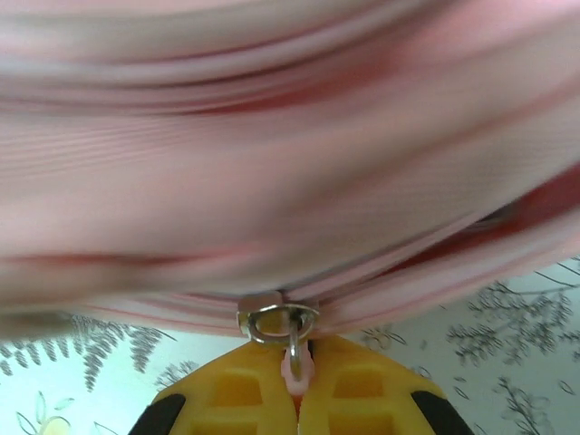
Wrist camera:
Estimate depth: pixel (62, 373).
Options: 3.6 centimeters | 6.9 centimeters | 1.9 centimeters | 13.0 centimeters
13.0 centimeters
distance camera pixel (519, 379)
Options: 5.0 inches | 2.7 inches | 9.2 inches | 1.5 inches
5.0 inches
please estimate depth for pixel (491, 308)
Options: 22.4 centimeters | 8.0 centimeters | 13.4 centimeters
13.4 centimeters
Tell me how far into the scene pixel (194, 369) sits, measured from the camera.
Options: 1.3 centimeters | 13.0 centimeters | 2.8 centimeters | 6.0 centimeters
13.0 centimeters
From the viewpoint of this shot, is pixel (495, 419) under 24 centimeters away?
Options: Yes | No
Yes
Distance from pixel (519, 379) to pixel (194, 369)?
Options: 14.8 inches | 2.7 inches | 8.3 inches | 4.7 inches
4.7 inches
